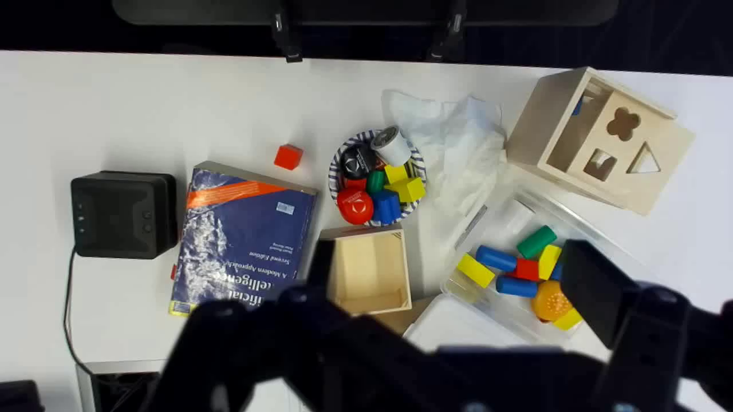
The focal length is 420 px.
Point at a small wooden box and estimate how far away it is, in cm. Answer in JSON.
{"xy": [607, 150], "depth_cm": 55.7}
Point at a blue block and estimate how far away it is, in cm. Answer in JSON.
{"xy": [492, 258], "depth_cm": 68.4}
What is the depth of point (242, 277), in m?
0.649
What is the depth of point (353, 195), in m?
0.605
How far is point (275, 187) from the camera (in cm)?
62.8
